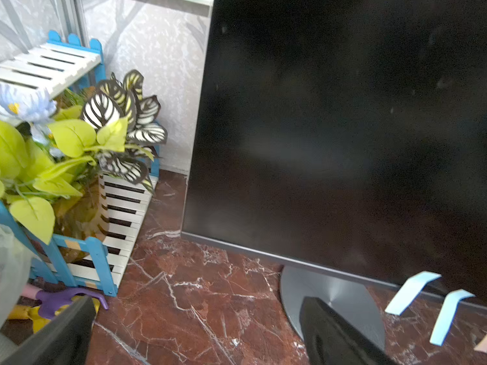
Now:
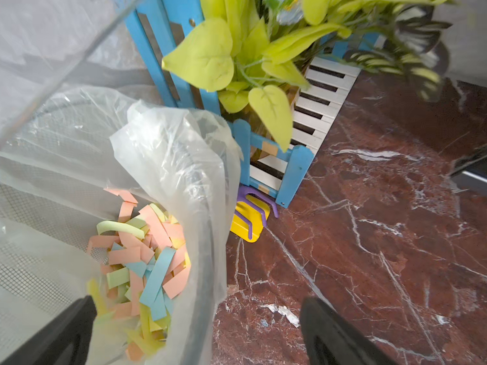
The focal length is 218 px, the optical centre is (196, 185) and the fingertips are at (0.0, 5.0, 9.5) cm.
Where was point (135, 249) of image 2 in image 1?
out of view
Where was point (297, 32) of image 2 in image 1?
[64, 161]
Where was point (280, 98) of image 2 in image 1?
[43, 205]
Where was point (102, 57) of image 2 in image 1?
out of view
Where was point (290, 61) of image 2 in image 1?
[57, 179]
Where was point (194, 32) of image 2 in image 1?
out of view
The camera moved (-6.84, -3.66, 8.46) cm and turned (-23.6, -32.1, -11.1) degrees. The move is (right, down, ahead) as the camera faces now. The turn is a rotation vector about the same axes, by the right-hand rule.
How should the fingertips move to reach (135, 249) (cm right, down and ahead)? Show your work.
In image 1: out of view, so can't triangulate
Depth by eye: about 31.5 cm
Right of the camera: about -8.8 cm
Down from the camera: about 8.6 cm
Offset = (right, down, depth) - fingertips = (-8.8, 8.6, 31.5) - (0.0, 5.0, 9.5) = (-8.8, 3.6, 22.0) cm
Is that point where the fingertips would close? no
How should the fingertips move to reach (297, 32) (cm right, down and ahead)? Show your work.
In image 1: (64, 161)
Lens distortion: small
Corrected for the turn = (64, 161) rotated by (23.6, 32.1, 11.1) degrees = (208, 56)
Parallax in x = 208 - 297 = -89 px
Pixels from centre = 208 - 196 = 12 px
Depth = (focal length * move right - pixels from centre * move ahead) / parallax = (218 * (-6.84) - 12 * 8.46) / (-89) = (-1491.12 - 101.52) / (-89) = -1592.64 / (-89) = 17.9 cm
Right of the camera: about 8.3 cm
Down from the camera: about -11.9 cm
Offset = (right, down, depth) - fingertips = (8.3, -11.9, 17.9) - (0.0, 5.0, 9.5) = (8.3, -16.9, 8.4) cm
Is that point where the fingertips would close? no
